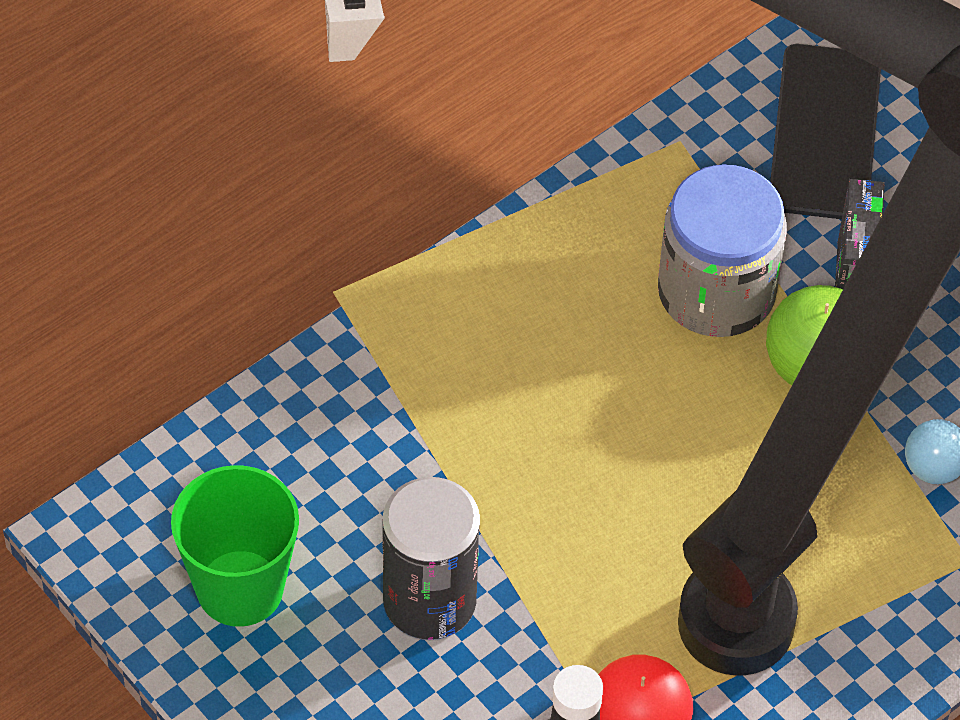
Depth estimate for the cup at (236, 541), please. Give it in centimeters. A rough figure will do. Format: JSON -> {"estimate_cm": 262}
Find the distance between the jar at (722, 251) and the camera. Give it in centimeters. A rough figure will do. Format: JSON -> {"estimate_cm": 264}
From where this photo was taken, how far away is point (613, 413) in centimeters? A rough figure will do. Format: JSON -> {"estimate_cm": 270}
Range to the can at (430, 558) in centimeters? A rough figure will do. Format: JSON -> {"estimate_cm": 249}
